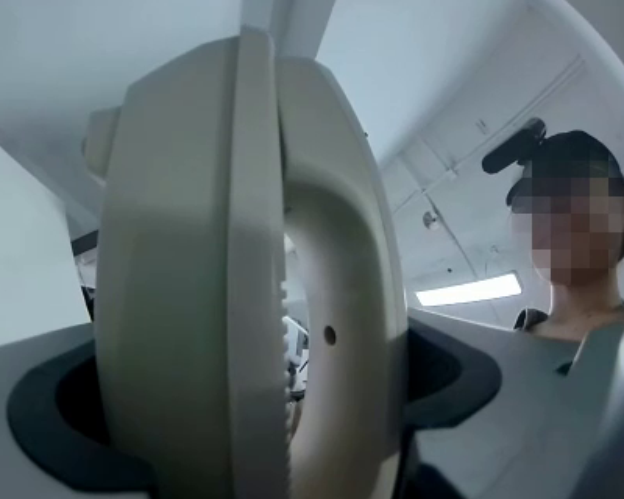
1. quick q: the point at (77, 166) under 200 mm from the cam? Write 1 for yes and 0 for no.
0
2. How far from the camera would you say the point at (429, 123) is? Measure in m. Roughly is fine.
about 1.78 m
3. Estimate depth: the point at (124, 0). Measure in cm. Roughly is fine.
about 20 cm
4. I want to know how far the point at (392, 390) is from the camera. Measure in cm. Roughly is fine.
about 8 cm
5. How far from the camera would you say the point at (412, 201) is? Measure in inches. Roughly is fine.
about 94 in
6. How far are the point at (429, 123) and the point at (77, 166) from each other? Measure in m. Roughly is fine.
about 2.33 m
